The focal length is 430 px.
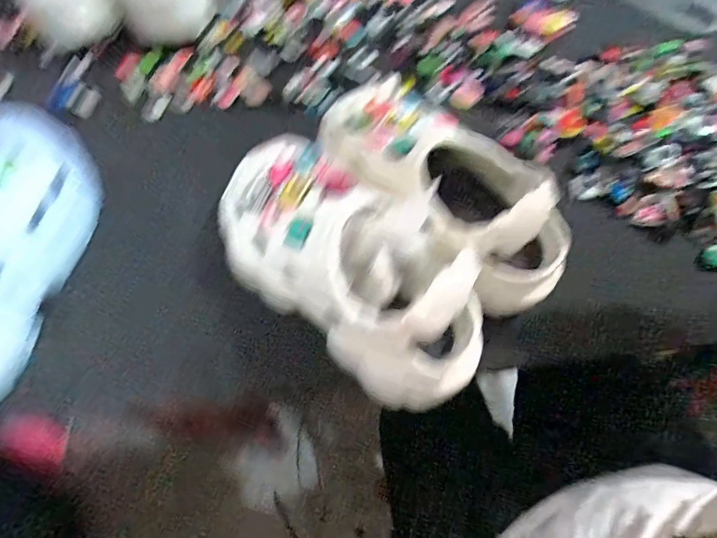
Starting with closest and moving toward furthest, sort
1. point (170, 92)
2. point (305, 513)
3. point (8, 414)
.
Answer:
point (170, 92) < point (8, 414) < point (305, 513)

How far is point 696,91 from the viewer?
1.703 feet

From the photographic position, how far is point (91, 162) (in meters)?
0.42

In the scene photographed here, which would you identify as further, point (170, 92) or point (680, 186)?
point (170, 92)

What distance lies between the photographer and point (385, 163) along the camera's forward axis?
1.166ft

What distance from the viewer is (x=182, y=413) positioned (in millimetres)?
950

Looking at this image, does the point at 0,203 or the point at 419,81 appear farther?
the point at 419,81

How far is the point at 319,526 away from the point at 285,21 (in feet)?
3.17

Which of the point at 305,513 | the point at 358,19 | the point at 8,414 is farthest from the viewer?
the point at 305,513

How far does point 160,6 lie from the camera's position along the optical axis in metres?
0.52

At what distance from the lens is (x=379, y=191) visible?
1.097 ft

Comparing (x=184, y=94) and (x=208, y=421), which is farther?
(x=208, y=421)

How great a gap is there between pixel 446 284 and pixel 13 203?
35.6cm

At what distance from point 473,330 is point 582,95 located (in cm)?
37.1

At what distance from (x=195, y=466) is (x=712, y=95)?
1130 mm

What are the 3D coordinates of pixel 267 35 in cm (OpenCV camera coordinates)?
(-12.3, -31.6, 57.6)

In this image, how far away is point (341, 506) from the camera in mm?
937

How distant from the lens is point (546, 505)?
409 millimetres

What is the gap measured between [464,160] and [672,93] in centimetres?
35.9

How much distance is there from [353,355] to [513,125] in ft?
1.13

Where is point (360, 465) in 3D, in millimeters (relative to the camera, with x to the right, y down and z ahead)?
(5, 430, 933)

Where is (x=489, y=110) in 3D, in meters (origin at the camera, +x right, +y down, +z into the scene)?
(0.156, -0.190, 0.509)

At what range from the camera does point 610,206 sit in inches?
17.52
